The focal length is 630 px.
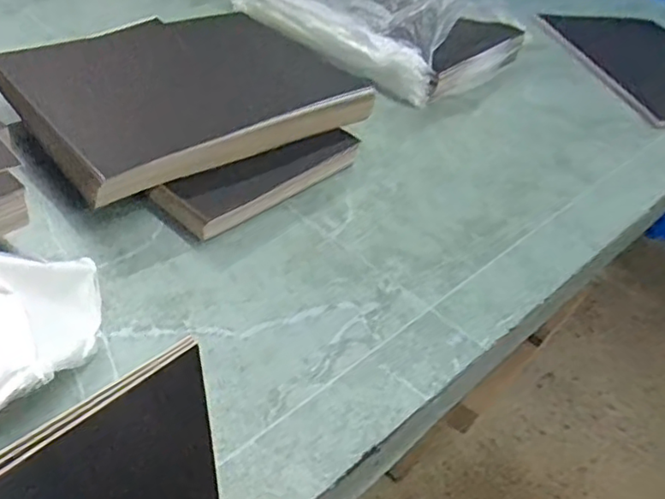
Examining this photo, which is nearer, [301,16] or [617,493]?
[301,16]

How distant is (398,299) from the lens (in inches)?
25.02

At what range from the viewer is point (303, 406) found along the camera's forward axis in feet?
1.658

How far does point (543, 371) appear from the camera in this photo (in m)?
1.836

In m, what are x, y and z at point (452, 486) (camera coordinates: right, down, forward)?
(0.265, 0.544, 1.488)

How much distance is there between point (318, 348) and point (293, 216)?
0.185 meters

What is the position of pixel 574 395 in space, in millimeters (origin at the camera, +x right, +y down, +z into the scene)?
(653, 410, 1899)

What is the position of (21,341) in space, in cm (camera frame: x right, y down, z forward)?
(-21.4, 6.3, 39.9)

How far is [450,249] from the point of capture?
0.703m

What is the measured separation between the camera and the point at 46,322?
424mm

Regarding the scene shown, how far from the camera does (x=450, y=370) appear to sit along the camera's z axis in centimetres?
57.8

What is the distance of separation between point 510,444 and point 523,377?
208 millimetres

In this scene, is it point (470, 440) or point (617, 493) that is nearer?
point (470, 440)

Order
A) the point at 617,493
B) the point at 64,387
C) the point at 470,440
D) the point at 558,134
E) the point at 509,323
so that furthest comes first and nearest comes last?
the point at 617,493 → the point at 470,440 → the point at 558,134 → the point at 509,323 → the point at 64,387

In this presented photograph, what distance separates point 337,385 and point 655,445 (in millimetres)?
1608

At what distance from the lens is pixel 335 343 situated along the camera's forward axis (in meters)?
0.567

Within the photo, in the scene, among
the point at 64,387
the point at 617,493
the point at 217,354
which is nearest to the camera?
the point at 64,387

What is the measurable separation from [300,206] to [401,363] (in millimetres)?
222

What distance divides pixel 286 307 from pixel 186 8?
0.706 meters

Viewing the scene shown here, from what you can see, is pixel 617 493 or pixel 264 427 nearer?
pixel 264 427

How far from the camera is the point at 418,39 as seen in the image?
91.6cm

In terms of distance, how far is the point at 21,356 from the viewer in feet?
1.302

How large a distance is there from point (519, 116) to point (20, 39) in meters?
0.731
